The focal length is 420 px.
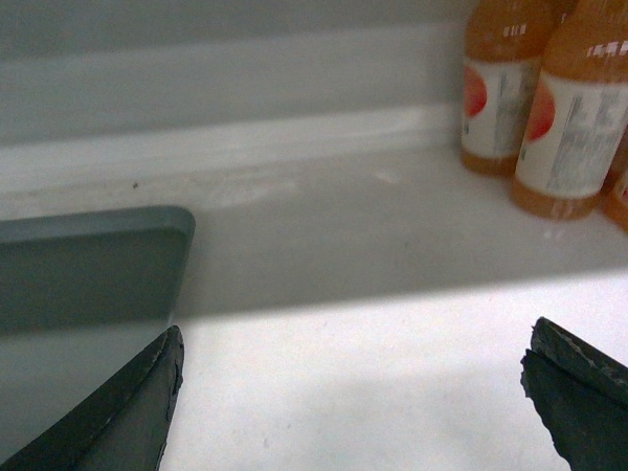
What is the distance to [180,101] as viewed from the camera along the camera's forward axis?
0.387 meters

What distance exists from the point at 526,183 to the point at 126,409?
13.14 inches

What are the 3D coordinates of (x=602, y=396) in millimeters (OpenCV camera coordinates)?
(53, 30, 76)

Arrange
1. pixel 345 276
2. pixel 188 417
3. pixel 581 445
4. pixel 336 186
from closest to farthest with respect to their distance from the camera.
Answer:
pixel 581 445, pixel 188 417, pixel 345 276, pixel 336 186

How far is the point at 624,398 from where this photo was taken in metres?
0.074

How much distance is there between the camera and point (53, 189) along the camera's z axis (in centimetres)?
41.6

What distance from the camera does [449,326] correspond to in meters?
0.254

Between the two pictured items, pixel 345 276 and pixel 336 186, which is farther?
pixel 336 186

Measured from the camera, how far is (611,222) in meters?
0.323

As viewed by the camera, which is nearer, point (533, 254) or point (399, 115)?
point (533, 254)

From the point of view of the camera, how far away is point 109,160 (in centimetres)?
41.2

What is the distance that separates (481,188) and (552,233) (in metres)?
0.075

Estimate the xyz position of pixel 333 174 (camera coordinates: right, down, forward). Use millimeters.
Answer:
(19, -60, 408)

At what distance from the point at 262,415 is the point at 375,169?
266 millimetres

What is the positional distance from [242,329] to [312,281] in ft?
0.198

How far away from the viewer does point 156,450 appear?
0.084 metres

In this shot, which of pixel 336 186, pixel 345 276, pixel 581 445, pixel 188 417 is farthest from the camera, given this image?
pixel 336 186

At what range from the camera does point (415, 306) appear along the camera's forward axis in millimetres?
268

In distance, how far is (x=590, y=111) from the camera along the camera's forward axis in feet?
0.897

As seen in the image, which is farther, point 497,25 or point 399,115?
point 399,115

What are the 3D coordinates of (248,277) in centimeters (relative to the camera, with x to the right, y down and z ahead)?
(-4.7, 3.0, 29.9)

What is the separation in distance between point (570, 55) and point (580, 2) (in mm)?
32

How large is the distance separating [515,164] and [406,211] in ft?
0.361
